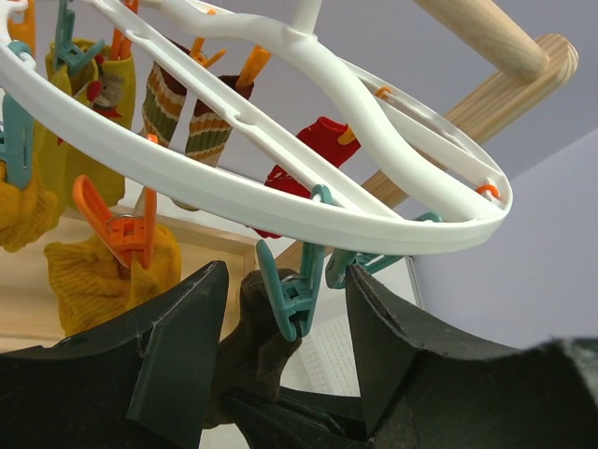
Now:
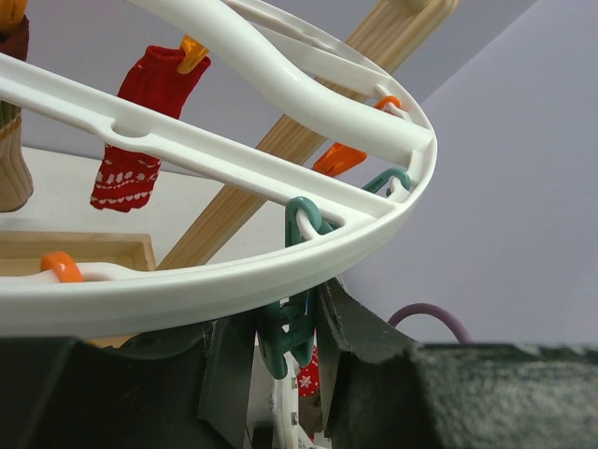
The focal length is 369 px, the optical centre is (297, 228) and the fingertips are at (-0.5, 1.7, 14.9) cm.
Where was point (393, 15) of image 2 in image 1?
[507, 83]
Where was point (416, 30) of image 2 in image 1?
[525, 97]
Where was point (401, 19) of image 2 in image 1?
[513, 87]
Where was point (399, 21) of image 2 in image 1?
[511, 89]
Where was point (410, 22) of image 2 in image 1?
[521, 91]
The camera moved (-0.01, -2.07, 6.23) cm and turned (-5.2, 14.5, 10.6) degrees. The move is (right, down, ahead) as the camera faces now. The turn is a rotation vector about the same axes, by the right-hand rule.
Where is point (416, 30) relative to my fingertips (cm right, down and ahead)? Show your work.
In image 1: (525, 97)
Lens distortion: small, but the shift is too small to rely on once the turn is undone
Estimated depth ≈ 24.6 cm
Right of the camera ≈ 8.1 cm
Down from the camera ≈ -13.4 cm
From the fingertips = (right, down, depth) − fingertips = (8.1, -13.4, 24.6) − (-0.5, 1.7, 14.9) = (8.6, -15.1, 9.7) cm
Between the fingers? no
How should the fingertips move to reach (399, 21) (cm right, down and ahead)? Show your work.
In image 1: (511, 89)
Lens distortion: small, but the shift is too small to rely on once the turn is undone
Estimated depth ≈ 25.0 cm
Right of the camera ≈ 7.0 cm
Down from the camera ≈ -14.2 cm
From the fingertips = (right, down, depth) − fingertips = (7.0, -14.2, 25.0) − (-0.5, 1.7, 14.9) = (7.5, -15.9, 10.1) cm
Between the fingers? no
